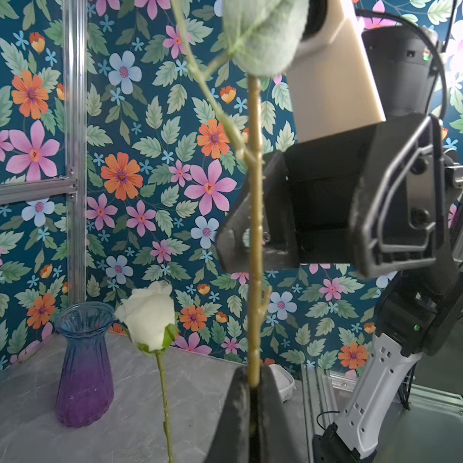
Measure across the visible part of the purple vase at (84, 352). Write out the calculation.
Real span ≈ 24.3 cm
Edge pixels: (84, 302), (84, 425)
Span in pixels = 425 - 302 = 123 px
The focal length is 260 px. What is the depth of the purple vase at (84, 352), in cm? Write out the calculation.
Depth = focal length · real span / span in pixels = 260 · 24.3 / 123 = 51.4 cm
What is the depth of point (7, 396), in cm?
56.3
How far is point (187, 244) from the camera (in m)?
0.762
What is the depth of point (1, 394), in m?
0.564
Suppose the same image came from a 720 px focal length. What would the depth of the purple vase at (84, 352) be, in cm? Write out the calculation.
Depth = focal length · real span / span in pixels = 720 · 24.3 / 123 = 142.2 cm
